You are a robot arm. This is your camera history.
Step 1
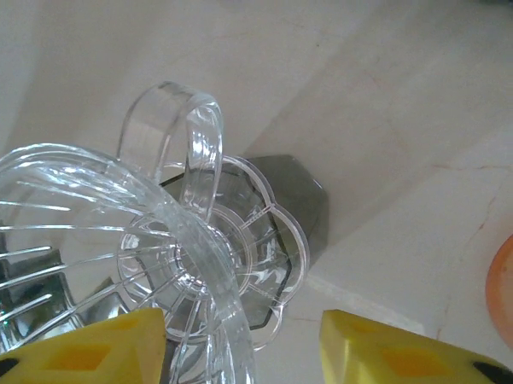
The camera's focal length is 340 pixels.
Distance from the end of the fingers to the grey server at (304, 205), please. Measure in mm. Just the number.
150
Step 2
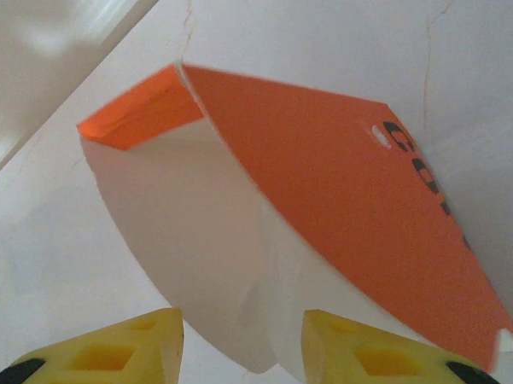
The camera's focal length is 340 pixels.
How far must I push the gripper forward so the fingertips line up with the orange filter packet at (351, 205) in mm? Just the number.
9
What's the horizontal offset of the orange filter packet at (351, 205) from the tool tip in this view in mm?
right 28
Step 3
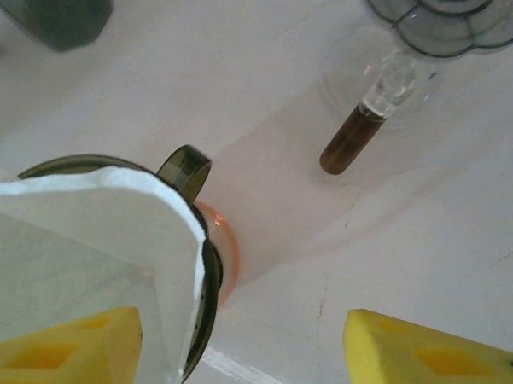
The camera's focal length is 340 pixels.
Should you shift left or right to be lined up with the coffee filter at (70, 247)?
left
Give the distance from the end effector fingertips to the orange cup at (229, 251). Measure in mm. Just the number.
194
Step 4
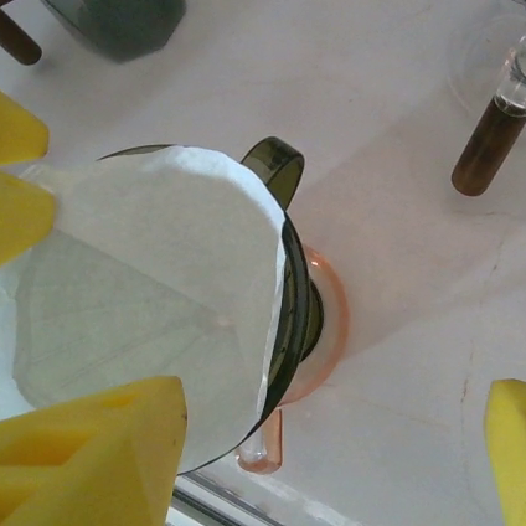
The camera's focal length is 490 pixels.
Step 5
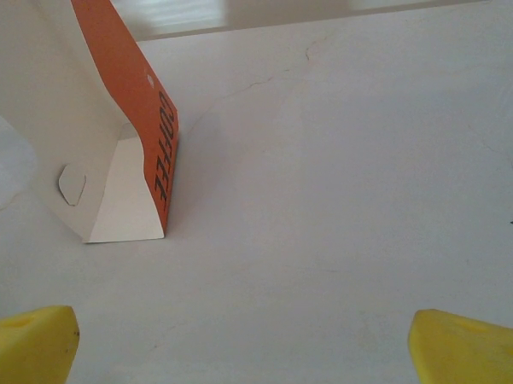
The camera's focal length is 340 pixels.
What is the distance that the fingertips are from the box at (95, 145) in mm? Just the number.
199
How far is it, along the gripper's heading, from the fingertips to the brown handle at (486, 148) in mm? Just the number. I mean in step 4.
176
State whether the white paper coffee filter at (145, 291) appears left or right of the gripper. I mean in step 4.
left
